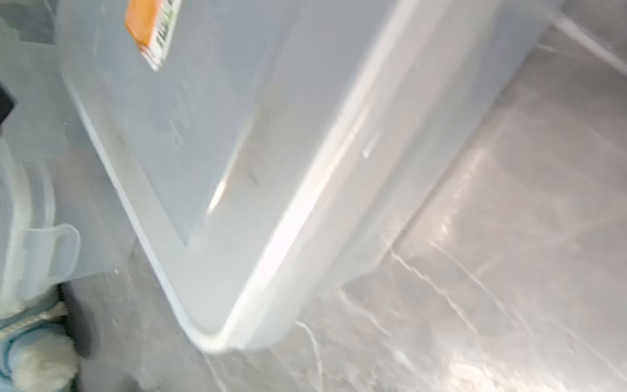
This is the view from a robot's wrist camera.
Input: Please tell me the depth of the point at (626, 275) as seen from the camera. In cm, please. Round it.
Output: 12
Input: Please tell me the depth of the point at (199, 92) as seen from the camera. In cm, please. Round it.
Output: 15
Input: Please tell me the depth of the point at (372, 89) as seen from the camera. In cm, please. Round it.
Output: 9
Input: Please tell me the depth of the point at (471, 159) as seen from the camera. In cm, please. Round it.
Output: 16
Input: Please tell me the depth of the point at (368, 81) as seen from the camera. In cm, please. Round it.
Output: 9
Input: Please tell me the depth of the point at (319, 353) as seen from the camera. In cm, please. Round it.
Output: 24
